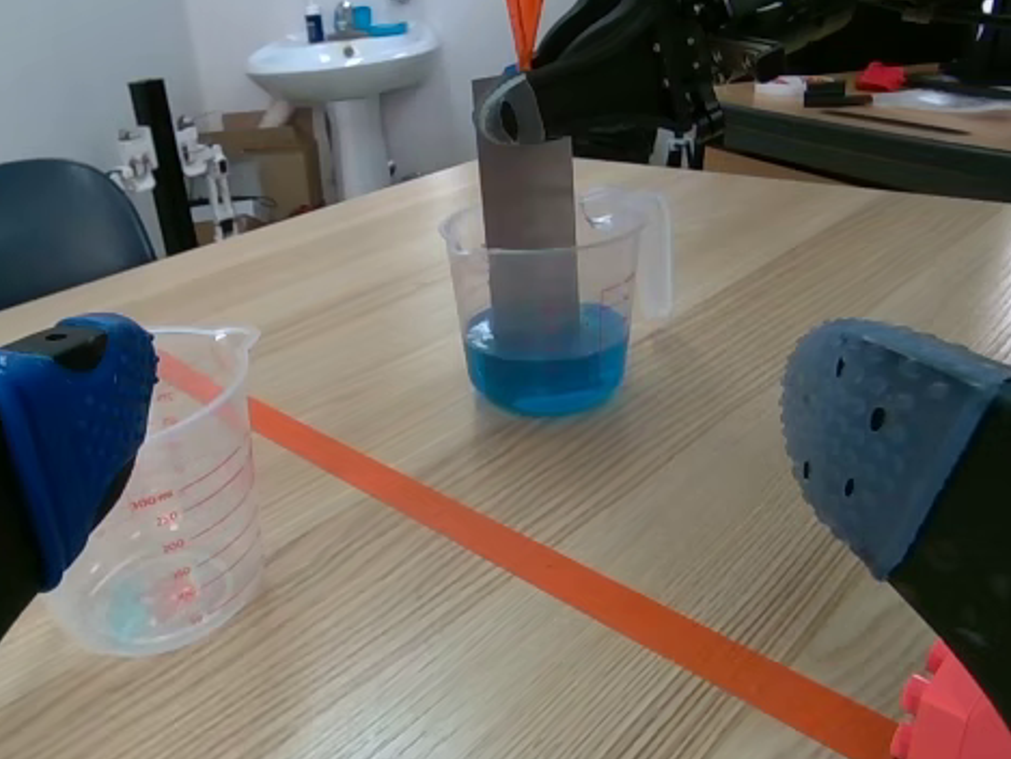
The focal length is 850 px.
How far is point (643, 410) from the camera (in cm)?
40.0
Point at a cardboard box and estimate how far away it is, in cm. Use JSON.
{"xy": [283, 152], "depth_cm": 274.8}
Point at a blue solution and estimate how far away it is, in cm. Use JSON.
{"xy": [576, 374], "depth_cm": 39.1}
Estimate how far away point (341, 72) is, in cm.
249.9
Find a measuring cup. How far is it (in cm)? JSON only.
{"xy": [542, 313], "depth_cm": 37.6}
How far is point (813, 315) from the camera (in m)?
0.48
